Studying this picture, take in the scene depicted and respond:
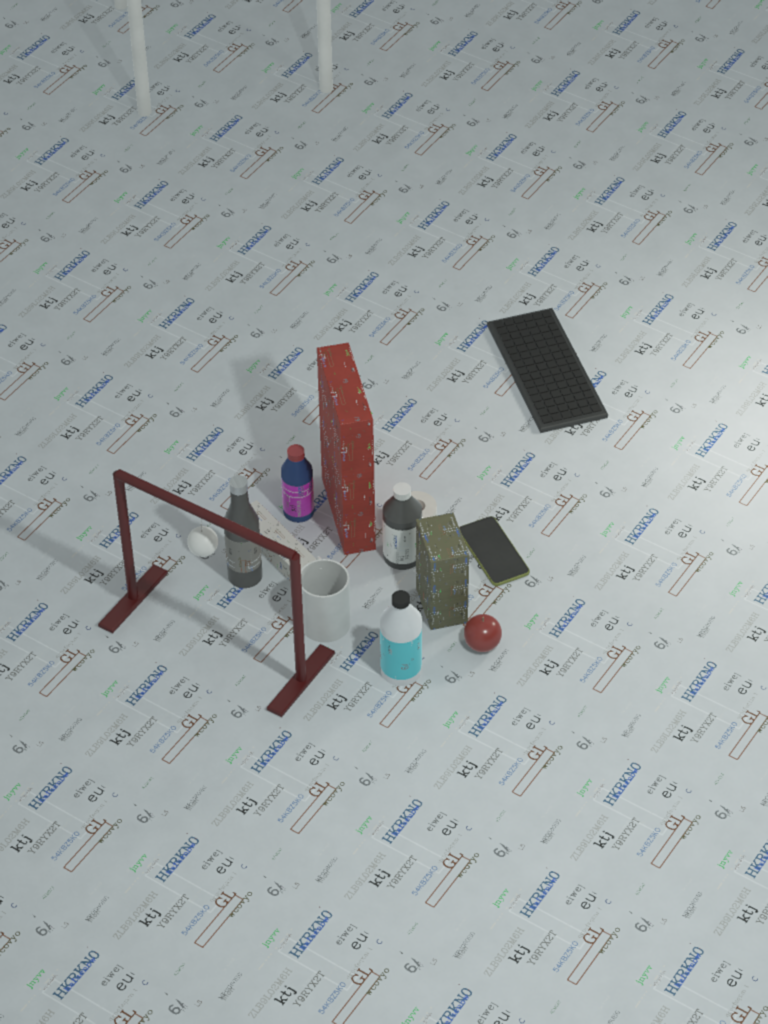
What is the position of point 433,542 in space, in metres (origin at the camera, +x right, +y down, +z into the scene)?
(0.081, 0.050, 4.198)

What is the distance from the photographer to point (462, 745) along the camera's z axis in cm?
412.5

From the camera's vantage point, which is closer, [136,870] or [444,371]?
[136,870]

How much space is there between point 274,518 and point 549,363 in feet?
2.109

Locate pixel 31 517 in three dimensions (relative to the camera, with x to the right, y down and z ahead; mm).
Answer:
(-618, 10, 4482)

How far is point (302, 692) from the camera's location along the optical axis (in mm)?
4200

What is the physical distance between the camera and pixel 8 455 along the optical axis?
4.587 meters

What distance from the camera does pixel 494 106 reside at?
5.268 meters

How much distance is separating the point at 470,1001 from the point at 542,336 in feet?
4.736

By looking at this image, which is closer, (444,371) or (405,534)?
(405,534)

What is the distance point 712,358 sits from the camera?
474.3 cm

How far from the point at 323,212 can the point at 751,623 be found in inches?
51.35

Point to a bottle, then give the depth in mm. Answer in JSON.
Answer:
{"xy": [297, 485], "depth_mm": 4398}

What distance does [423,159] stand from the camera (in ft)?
16.901

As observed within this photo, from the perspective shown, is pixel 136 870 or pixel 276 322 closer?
pixel 136 870

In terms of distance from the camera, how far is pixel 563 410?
182.19 inches

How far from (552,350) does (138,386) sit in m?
0.767

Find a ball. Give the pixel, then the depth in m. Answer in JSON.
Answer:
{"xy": [202, 541], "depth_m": 4.088}

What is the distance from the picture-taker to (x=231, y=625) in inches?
169.50
